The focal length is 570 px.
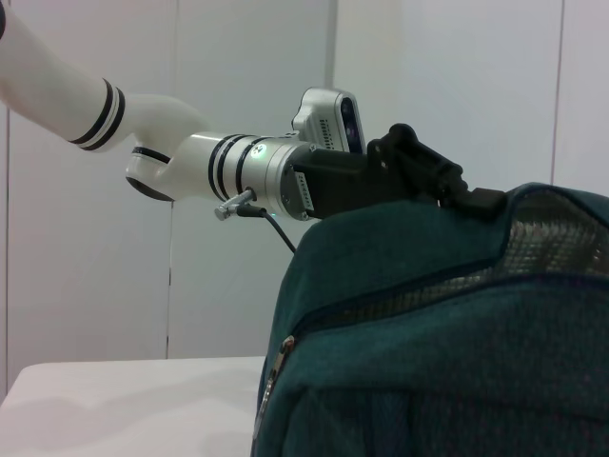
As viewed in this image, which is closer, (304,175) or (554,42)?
(304,175)

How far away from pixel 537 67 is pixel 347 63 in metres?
0.522

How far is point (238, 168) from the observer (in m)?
0.456

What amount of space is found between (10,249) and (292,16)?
2.294 feet

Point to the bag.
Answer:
[428, 362]

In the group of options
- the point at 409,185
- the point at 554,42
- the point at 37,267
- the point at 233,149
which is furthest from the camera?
the point at 37,267

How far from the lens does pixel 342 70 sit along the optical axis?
112.9 centimetres

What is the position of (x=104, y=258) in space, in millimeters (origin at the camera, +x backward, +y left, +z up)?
(-1104, 394, -53)

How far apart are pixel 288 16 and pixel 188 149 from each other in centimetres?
75.5

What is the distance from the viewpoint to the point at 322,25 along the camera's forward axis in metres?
1.186

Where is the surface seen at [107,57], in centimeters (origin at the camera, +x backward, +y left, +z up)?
(-108.0, 37.9, 32.1)

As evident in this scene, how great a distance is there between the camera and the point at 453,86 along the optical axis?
0.777 metres

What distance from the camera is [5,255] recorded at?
105.9 centimetres

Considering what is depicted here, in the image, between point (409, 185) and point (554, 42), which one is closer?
point (409, 185)

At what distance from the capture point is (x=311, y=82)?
1.188m

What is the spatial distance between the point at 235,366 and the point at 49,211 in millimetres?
619

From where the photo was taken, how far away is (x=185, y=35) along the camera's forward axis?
1.115m

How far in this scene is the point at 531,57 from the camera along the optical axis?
64.3 centimetres
